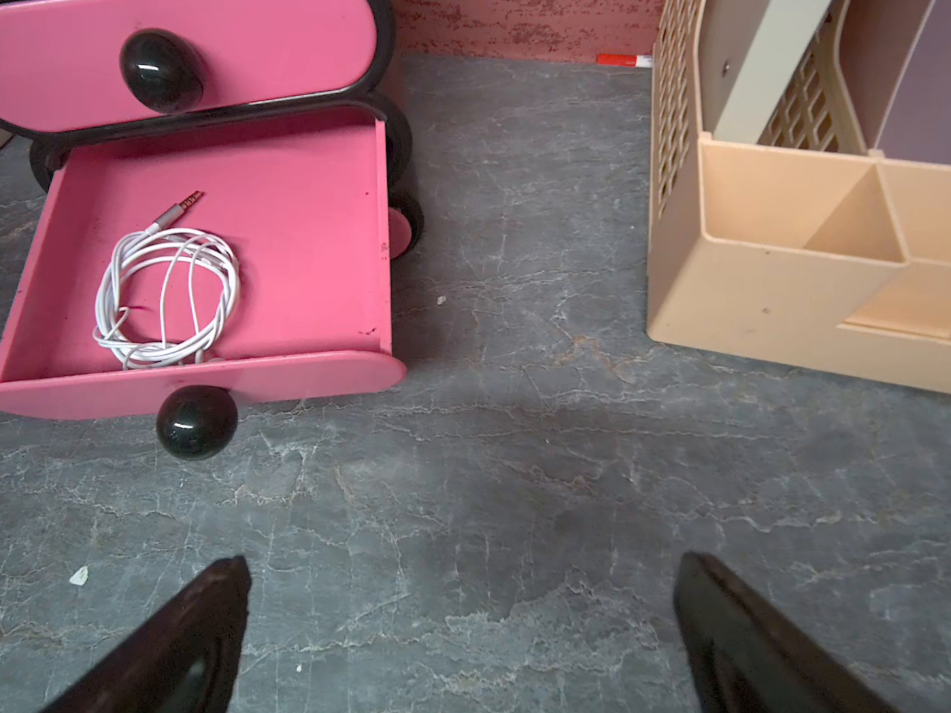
fingertips to the round black knob at pixel (198, 412) along approach axis (inches)	3
the beige lattice file rack at pixel (879, 259) z-depth (inches)	8
gripper lateral delta to the round black knob at pixel (198, 412) (inches; use signs: + is left)	+4
hand move to the top pink drawer at pixel (280, 30) (inches; use signs: + is left and down and forward)	(+3, -4, +7)
the beige lattice file rack at pixel (879, 259) left-right relation to gripper	right
vertical aim offset for the beige lattice file rack at pixel (879, 259), gripper frame (inches; positive means down)	-1
